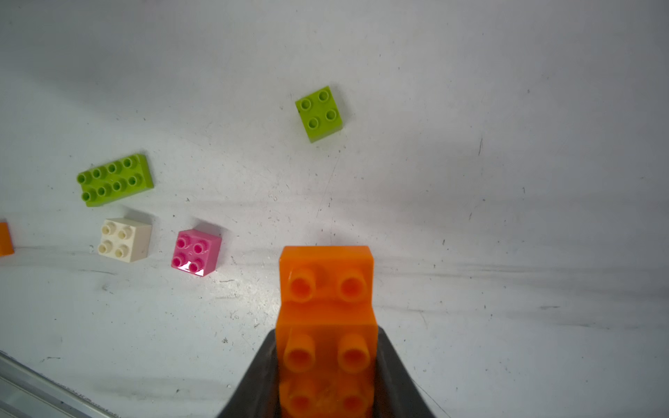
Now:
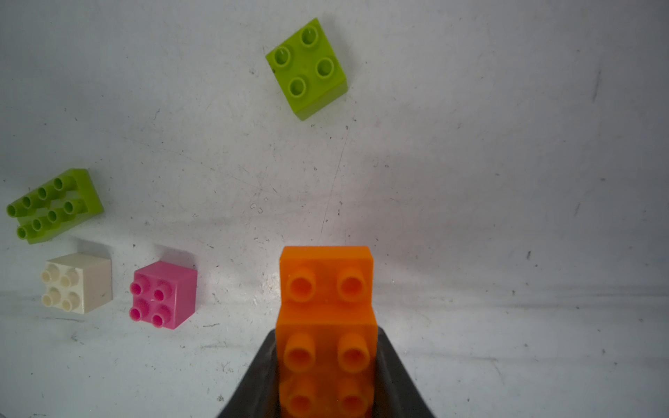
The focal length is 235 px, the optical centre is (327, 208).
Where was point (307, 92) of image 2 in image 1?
[318, 127]
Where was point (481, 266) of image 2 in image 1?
[416, 247]
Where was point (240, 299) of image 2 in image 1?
[252, 261]
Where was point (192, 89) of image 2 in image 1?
[238, 112]
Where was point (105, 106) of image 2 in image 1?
[170, 113]
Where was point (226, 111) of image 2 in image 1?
[260, 130]
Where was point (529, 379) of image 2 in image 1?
[442, 325]
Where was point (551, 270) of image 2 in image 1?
[456, 252]
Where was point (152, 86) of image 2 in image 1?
[209, 106]
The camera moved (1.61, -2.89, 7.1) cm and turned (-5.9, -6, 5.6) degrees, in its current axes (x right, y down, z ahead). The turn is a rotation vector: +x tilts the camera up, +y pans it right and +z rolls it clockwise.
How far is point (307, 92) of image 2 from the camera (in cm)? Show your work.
Same point in image 1: (318, 127)
Lens distortion: small, but non-square pixels can throw off triangulation
Estimated depth ≈ 12.2 cm
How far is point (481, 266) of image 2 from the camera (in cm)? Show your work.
Same point in image 1: (416, 247)
Lens distortion: small
With the camera's turn undone = (416, 247) rotated by (5.9, 6, -5.6) degrees = (447, 213)
Parallax in y = 213 − 266 = -53 px
Pixels from centre = 213 − 208 = 5 px
Depth = (focal length × move down − pixels from centre × move ahead) / parallax = (235 × (-2.89) − 5 × 7.1) / (-53) = (-679.15 − 35.5) / (-53) = -714.65 / (-53) = 13.5 cm
